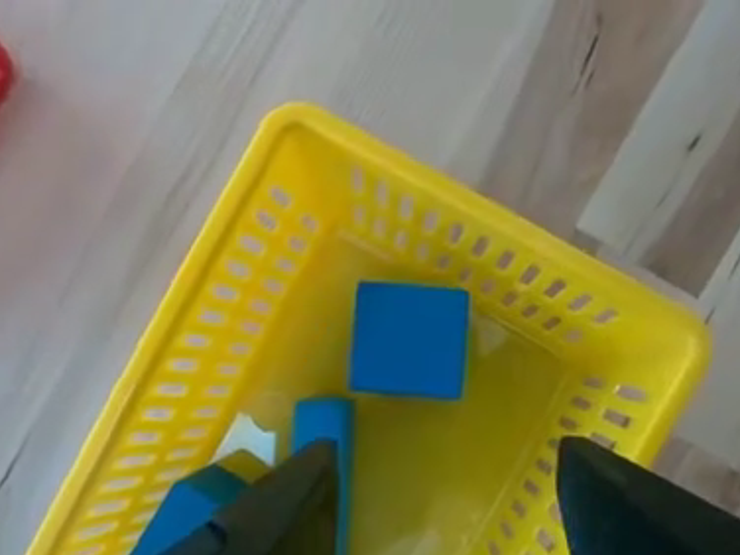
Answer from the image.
Is the yellow tray @ column 628, row 323 on the left or right of the gripper as seen in the photo?
Answer: Right.
How much does the wrist need to advance for the fingertips to be even with the blue cube @ column 410, row 339? No need to be exact.
Answer: 6 centimetres.
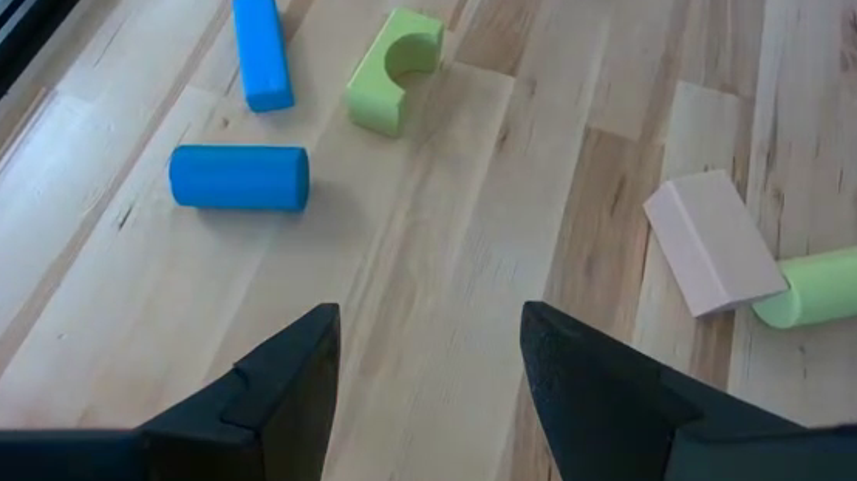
Is the blue bar on the left or right of the gripper as seen in the photo?
Answer: Left.
How much does the wrist need to advance for the fingertips to be even with the blue cylinder @ column 240, row 178? No need to be exact.
Answer: 14 centimetres.
